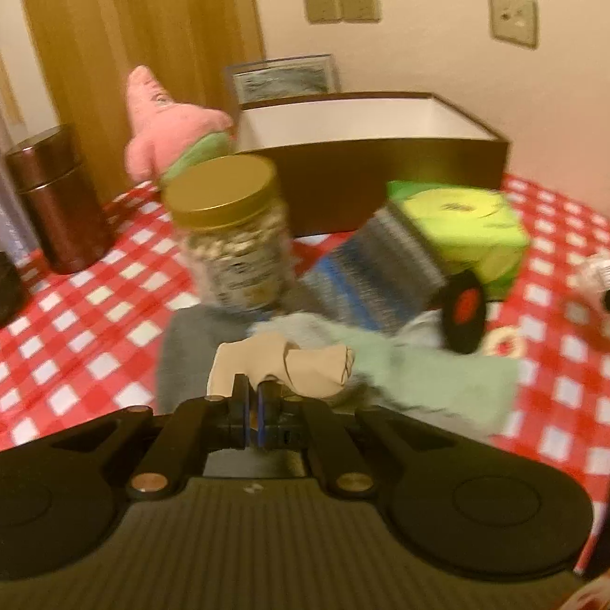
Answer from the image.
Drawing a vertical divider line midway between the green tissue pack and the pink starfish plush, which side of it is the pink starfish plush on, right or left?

left

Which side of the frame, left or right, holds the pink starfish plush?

left

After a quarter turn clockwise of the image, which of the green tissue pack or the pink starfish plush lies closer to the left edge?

the green tissue pack

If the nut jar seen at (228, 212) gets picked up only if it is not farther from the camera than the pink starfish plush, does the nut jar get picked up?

yes

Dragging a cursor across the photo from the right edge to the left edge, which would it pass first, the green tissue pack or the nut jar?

the green tissue pack

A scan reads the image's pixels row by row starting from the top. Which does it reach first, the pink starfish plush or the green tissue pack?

the pink starfish plush

